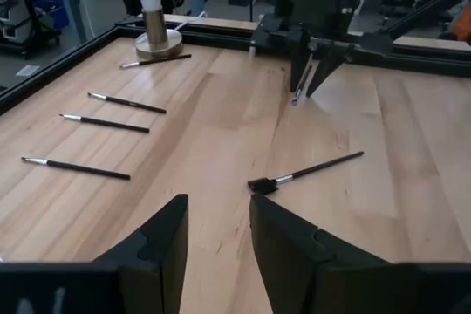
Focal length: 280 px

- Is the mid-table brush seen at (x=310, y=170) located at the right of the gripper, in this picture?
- Yes
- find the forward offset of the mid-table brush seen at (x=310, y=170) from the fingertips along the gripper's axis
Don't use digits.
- Twenty centimetres
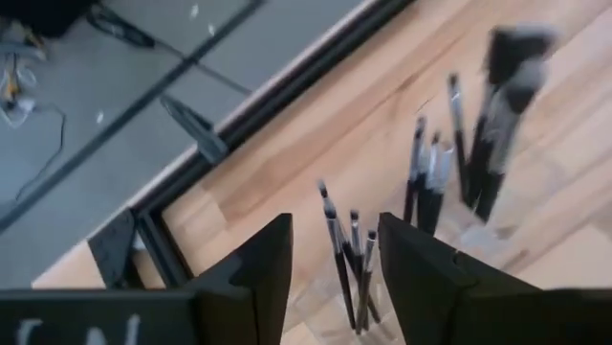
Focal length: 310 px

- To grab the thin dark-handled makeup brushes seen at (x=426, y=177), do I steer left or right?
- Right
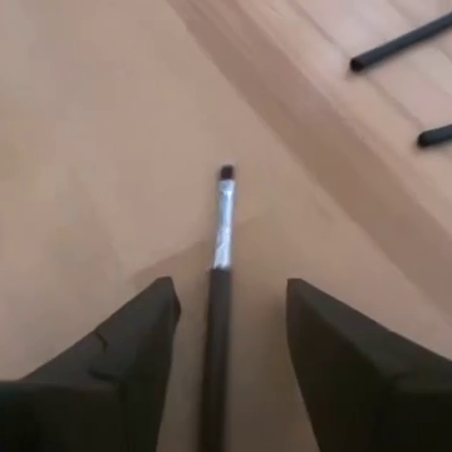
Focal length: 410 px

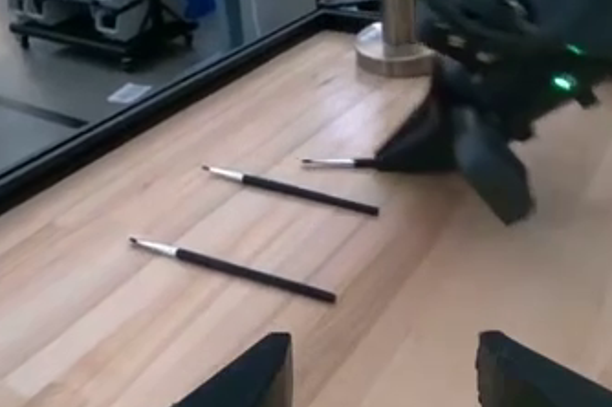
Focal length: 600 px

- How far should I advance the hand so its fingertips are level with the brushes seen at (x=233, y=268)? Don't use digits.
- Twenty-three centimetres
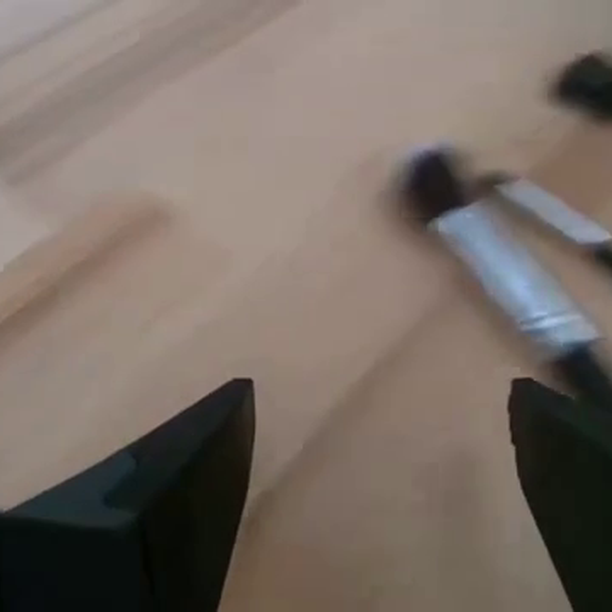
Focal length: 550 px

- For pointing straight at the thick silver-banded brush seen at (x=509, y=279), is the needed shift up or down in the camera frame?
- Up
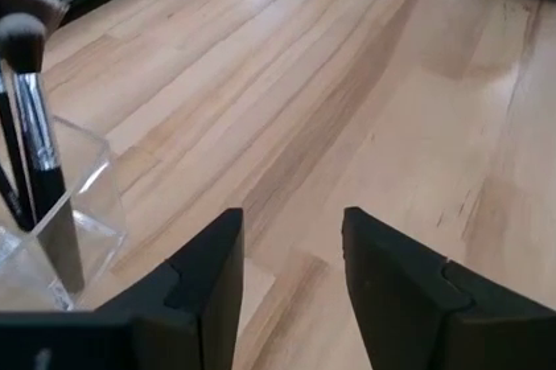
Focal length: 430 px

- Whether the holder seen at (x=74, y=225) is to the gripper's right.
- No
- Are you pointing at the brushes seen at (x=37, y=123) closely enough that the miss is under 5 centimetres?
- No
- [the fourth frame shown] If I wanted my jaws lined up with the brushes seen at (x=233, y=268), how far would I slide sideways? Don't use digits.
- Seven centimetres to the left
